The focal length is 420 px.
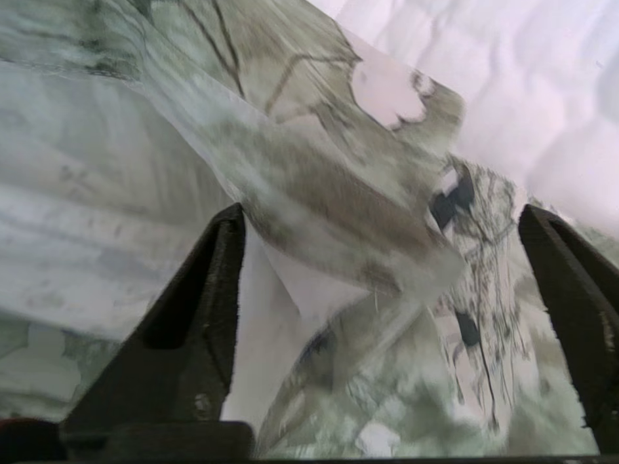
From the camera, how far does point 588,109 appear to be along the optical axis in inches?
8.59

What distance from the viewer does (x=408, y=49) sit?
0.320 meters

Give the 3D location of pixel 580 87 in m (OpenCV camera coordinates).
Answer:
(0.153, -0.082, 0.223)

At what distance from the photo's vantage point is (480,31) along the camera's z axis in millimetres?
272

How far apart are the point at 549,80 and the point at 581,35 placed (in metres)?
0.028

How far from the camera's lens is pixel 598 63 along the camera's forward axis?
0.708ft

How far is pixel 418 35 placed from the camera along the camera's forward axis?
31.2cm

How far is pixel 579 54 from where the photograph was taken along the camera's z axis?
0.224 meters

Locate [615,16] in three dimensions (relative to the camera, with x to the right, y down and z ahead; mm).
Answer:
(164, -116, 209)

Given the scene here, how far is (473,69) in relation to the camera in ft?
0.906

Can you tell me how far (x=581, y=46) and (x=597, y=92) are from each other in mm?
30

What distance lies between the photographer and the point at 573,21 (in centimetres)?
22.6

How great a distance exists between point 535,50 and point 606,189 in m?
0.099

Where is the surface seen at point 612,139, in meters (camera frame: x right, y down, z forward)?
(0.159, -0.049, 0.205)

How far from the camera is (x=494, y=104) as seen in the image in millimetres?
263
